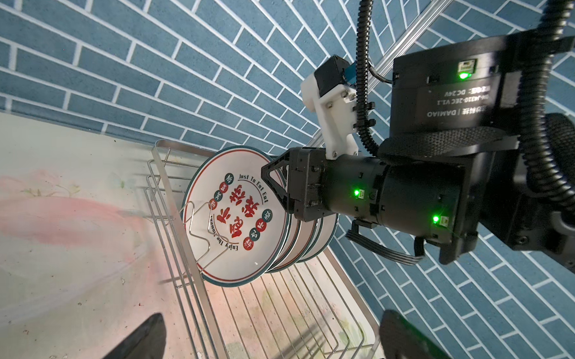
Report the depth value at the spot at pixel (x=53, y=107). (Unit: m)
about 0.356 metres
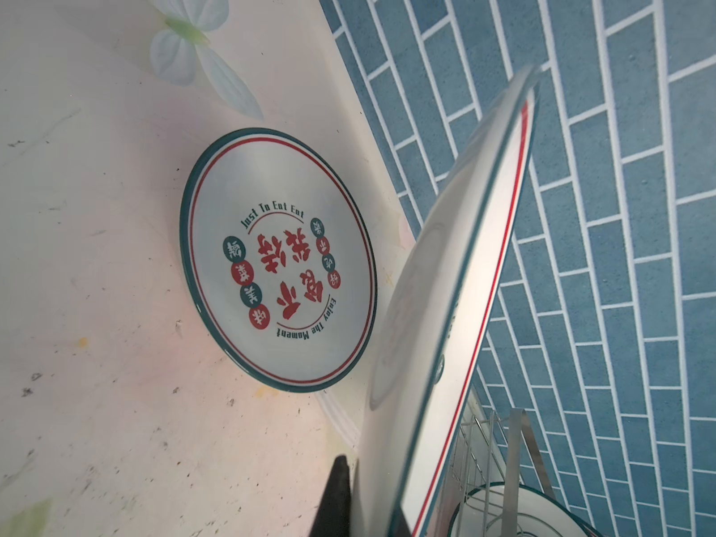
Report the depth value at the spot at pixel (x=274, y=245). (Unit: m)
about 0.247 metres
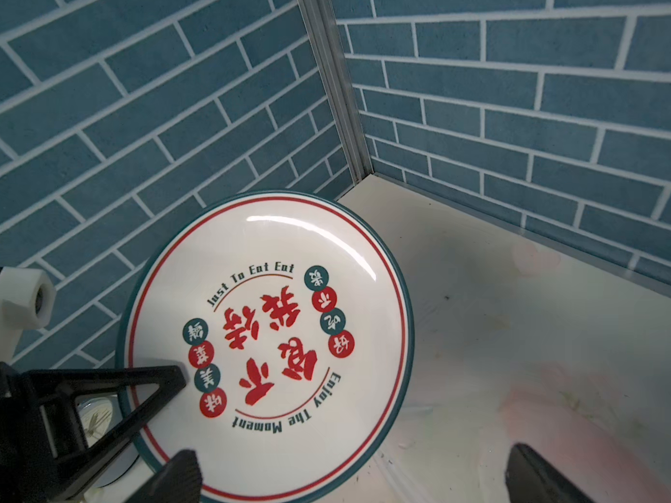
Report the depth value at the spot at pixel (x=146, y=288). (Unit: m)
about 0.227 metres
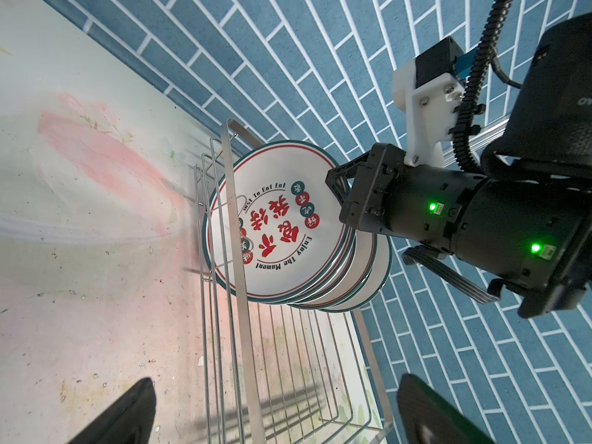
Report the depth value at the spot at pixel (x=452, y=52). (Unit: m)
about 0.195 metres
